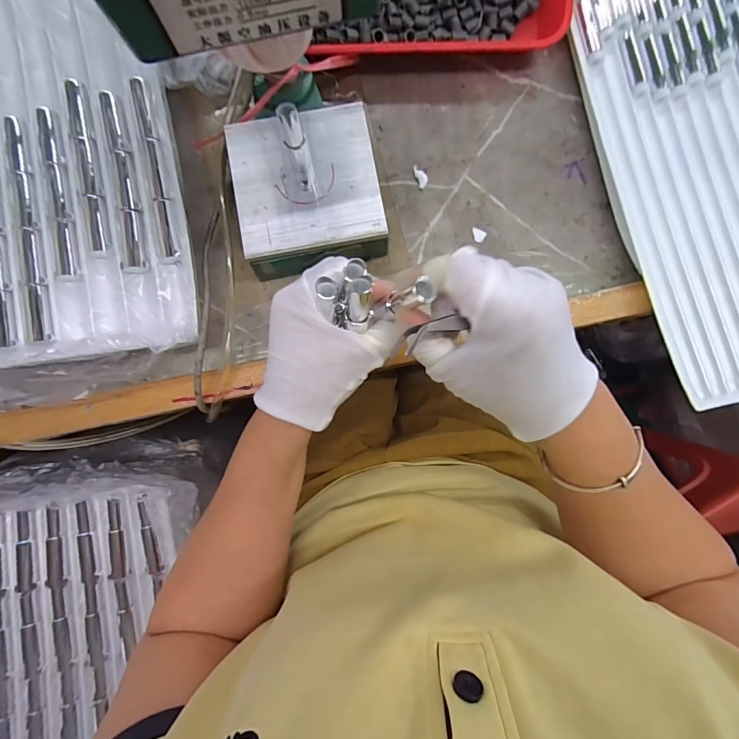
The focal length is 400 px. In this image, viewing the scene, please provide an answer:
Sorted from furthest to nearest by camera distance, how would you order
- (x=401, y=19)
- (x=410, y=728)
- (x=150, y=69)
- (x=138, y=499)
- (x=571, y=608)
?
(x=138, y=499), (x=401, y=19), (x=150, y=69), (x=571, y=608), (x=410, y=728)

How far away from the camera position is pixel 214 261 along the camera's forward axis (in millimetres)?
358

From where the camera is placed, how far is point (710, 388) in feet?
1.08

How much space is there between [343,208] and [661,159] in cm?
29.8

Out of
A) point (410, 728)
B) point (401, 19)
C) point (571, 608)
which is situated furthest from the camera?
point (401, 19)

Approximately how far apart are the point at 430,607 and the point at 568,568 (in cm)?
8.5

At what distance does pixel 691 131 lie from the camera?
367mm

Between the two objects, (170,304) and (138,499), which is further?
(138,499)

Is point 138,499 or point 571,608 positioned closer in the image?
point 571,608

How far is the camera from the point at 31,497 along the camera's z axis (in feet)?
1.27

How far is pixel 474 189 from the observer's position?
1.257 feet

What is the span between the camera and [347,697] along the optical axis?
0.17 meters

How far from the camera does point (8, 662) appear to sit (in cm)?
38.3

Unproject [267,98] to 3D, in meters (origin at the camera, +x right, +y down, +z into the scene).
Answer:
(-0.087, -0.232, 0.339)

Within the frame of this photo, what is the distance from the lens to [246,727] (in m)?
0.17

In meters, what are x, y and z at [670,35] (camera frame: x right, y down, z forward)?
(0.281, -0.312, 0.370)

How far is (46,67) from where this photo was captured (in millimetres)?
340

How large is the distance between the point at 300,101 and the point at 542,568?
407 millimetres

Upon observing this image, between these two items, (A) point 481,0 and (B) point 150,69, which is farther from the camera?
(A) point 481,0

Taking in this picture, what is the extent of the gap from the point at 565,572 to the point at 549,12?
0.48 meters

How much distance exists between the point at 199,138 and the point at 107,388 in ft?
0.83

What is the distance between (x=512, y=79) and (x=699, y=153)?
187 millimetres

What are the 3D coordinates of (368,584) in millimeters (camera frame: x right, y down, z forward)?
(-1, 128, 237)
